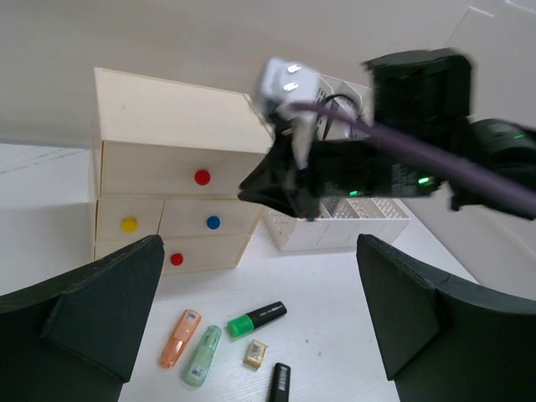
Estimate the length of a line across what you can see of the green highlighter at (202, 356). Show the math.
Physical size ≈ 8.2 cm
Endpoints: (189, 384), (218, 327)
Size in pixels = √((218 - 189)² + (384 - 327)²) = 64 px
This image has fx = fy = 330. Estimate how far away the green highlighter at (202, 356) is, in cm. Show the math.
Distance from the camera = focal length · physical size / size in pixels = 330 · 8.2 / 64 = 42.3 cm
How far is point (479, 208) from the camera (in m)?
0.829
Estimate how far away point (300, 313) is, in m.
0.554
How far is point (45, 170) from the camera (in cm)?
58.1
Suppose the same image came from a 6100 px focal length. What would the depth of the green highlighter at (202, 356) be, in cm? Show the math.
Distance from the camera = focal length · physical size / size in pixels = 6100 · 8.2 / 64 = 781.6 cm
